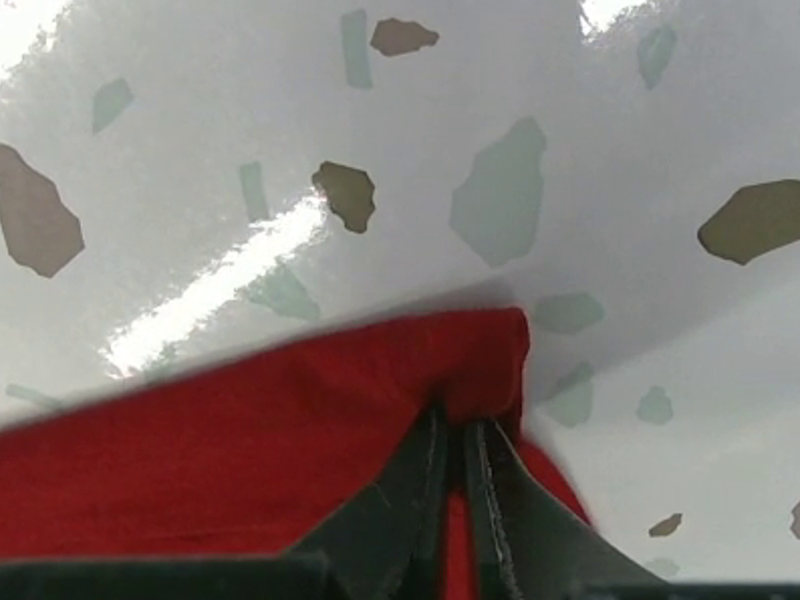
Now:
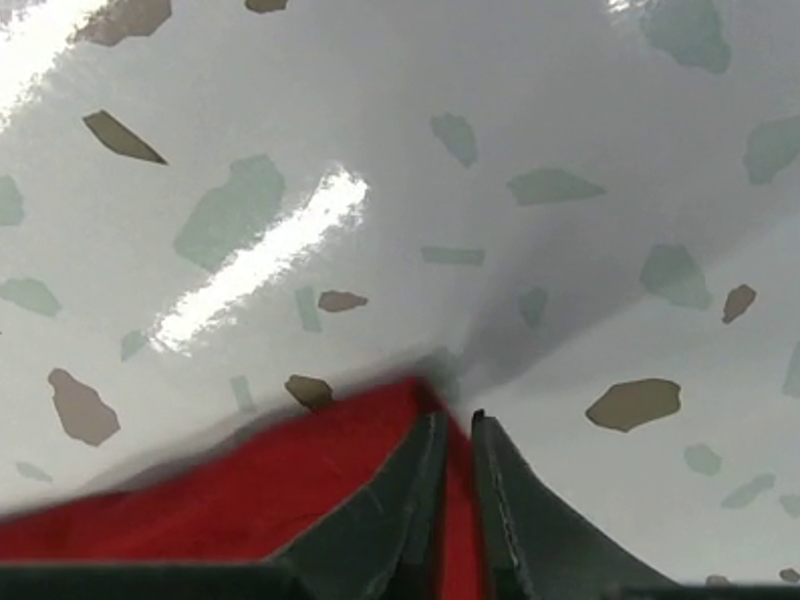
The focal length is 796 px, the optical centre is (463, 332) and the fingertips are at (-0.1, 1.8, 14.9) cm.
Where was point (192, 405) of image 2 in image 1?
[185, 212]
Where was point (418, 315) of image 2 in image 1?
[504, 65]
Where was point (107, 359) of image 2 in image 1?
[73, 129]
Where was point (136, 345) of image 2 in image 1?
[114, 105]
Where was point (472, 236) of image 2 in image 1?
out of view
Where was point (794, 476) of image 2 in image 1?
out of view
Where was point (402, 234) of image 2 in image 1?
out of view
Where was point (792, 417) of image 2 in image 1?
out of view
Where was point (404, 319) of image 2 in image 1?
[484, 71]
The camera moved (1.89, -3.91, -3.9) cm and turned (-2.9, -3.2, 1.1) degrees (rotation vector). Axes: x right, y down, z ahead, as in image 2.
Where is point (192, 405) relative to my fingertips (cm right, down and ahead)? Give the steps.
In image 1: (185, 212)
Lens distortion: small
With the camera's turn undone = (185, 212) rotated by (2.9, 3.2, -1.1) degrees = (229, 178)
Shift in y = 178 - 405 = -227 px
Pixels from centre = 178 - 332 = -154 px
Depth = (focal length × move down - pixels from centre × move ahead) / shift = (796 × (-3.91) - (-154) × (-3.9)) / (-227) = (-3112.36 - 600.6) / (-227) = -3712.96 / (-227) = 16.4 cm
Right of the camera = (x - centre x) × depth / focal length = (192 - 463) × 16.4 / 796 = -5.6 cm
Down from the camera = (y - centre y) × depth / focal length = (405 - 332) × 16.4 / 796 = 1.5 cm
Offset = (right, down, depth) - fingertips = (-5.6, 1.5, 16.4) - (-0.1, 1.8, 14.9) = (-5.5, -0.3, 1.5) cm
Would the fingertips close on that exact spot? no
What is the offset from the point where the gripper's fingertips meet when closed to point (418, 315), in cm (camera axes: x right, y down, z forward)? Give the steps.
In image 1: (504, 65)
Lens distortion: small
With the camera's turn undone = (504, 65) rotated by (2.9, 3.2, -1.1) degrees = (544, 17)
Shift in y = 17 - 315 = -298 px
Pixels from centre = 17 - 332 = -315 px
Depth = (focal length × move down - pixels from centre × move ahead) / shift = (796 × (-3.91) - (-315) × (-3.9)) / (-298) = (-3112.36 - 1228.5) / (-298) = -4340.86 / (-298) = 14.6 cm
Right of the camera = (x - centre x) × depth / focal length = (418 - 463) × 14.6 / 796 = -0.8 cm
Down from the camera = (y - centre y) × depth / focal length = (315 - 332) × 14.6 / 796 = -0.3 cm
Offset = (right, down, depth) - fingertips = (-0.8, -0.3, 14.6) - (-0.1, 1.8, 14.9) = (-0.7, -2.1, -0.3) cm
Would the fingertips close on that exact spot? maybe
